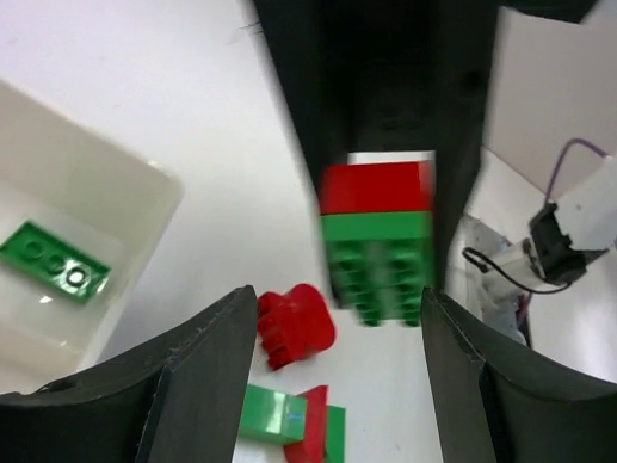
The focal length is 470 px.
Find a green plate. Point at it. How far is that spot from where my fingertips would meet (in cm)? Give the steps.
Where the fingertips would meet: pixel (336, 299), depth ≈ 14.9 cm
Green plate: pixel (53, 263), depth ≈ 32.3 cm
Ahead = object depth - fingertip depth = 32.3 - 14.9 = 17.4 cm
Right of the fingertips ≈ -20.6 cm
Down from the fingertips ≈ -0.3 cm
Straight-line distance = sqrt(ahead^2 + right^2 + down^2) = sqrt(17.4^2 + (-20.6)^2 + (-0.3)^2) = 27.0 cm
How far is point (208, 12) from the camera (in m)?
0.560
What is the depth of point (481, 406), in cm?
8.1
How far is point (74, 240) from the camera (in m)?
0.346
